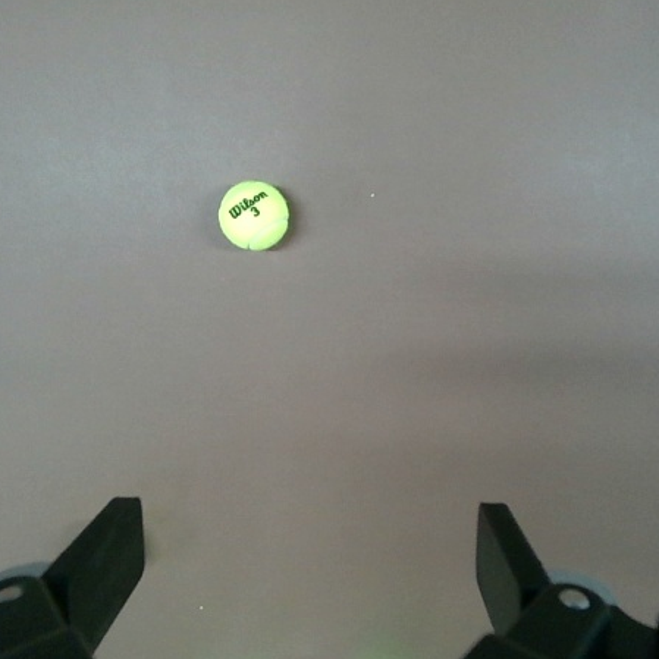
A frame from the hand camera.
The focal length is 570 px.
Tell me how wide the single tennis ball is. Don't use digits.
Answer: sixty-eight millimetres
